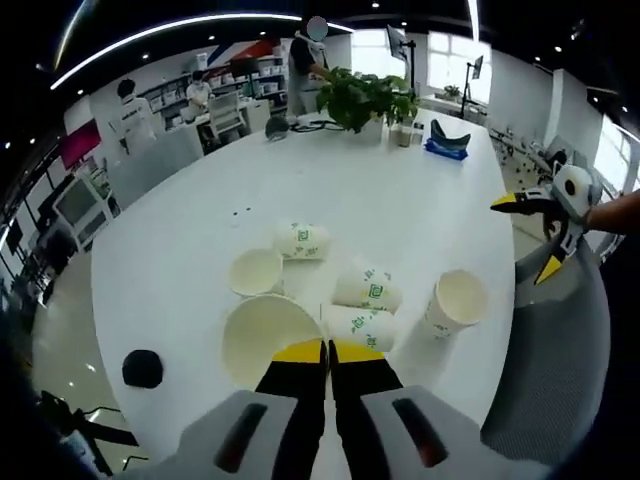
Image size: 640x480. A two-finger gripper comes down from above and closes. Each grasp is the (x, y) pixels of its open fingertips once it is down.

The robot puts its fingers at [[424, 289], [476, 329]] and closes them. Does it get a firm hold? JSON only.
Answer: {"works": true}

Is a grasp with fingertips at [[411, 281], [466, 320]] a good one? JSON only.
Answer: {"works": false, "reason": "finger_hits_object"}

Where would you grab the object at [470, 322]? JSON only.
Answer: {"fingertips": [[428, 284], [476, 330]]}

